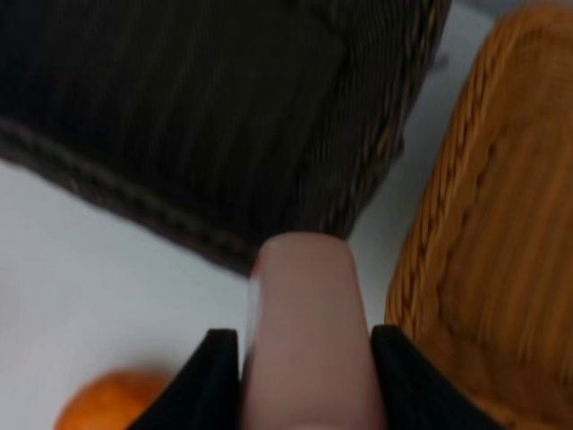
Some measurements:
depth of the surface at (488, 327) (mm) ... 311
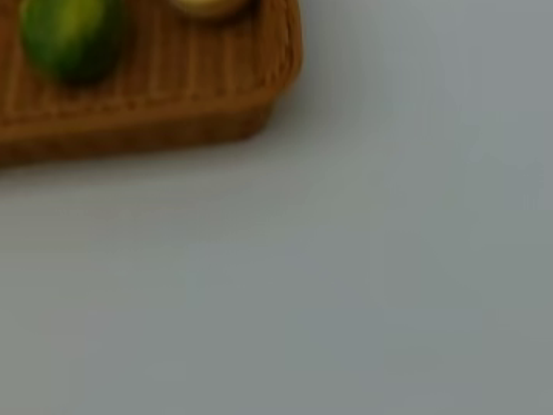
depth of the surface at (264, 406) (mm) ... 479
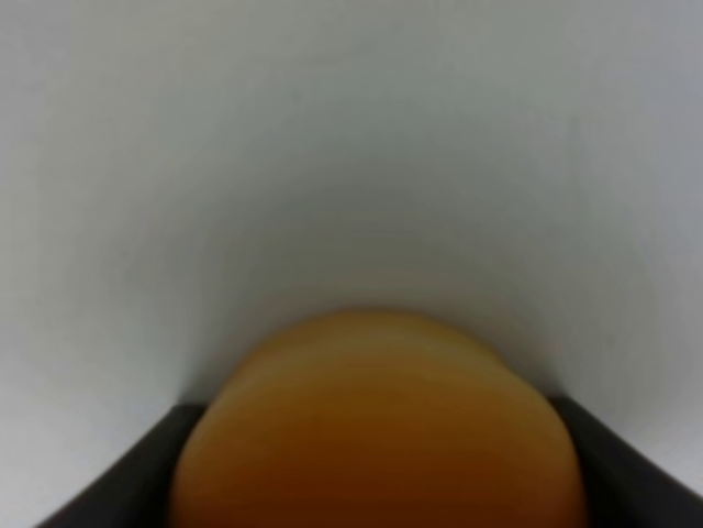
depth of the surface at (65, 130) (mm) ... 106
